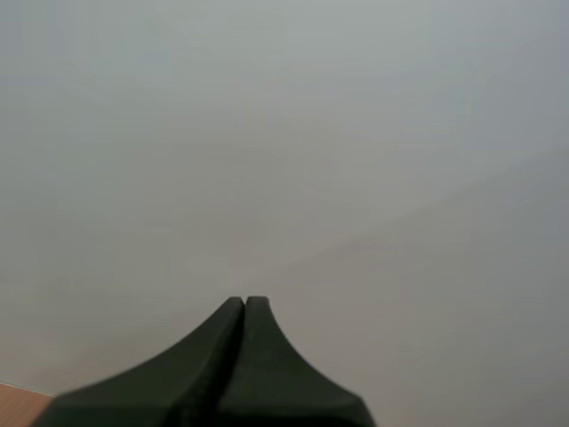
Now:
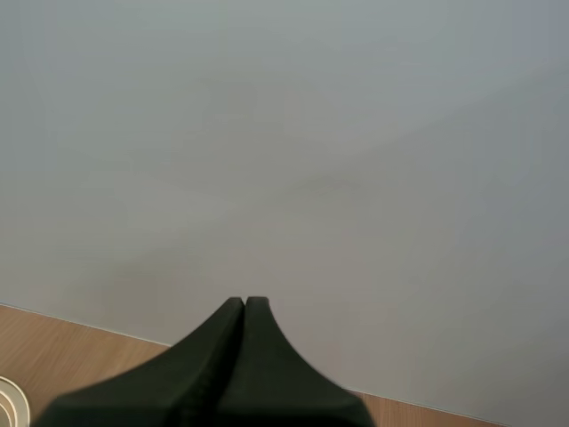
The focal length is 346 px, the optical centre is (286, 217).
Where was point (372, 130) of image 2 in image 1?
[351, 223]
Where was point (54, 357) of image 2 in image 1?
out of view
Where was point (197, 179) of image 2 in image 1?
[199, 260]
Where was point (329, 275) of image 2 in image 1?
[316, 350]
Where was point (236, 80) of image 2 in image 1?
[239, 180]
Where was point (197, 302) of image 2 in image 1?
hidden
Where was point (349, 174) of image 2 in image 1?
[334, 259]
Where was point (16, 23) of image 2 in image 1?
[60, 131]
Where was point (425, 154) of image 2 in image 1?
[397, 243]
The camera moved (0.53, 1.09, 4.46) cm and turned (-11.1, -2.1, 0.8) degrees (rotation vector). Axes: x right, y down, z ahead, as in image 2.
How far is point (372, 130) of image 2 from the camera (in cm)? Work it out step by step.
Same point in image 1: (351, 223)
Lens distortion: small
Without the rotation = (351, 223) rotated by (11.1, 2.1, -0.8) degrees = (365, 154)
Parallax in y = 154 - 130 = 24 px
Pixels from centre = 154 - 217 = -63 px
Depth = (focal length * move down - pixels from centre * move ahead) / parallax = (346 * 1.09 - (-63) * 4.46) / 24 = (377.14 - (-280.98)) / 24 = 658.12 / 24 = 27.4 cm
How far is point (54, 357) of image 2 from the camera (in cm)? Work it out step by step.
Same point in image 1: out of view, so can't triangulate
Depth: about 44.3 cm
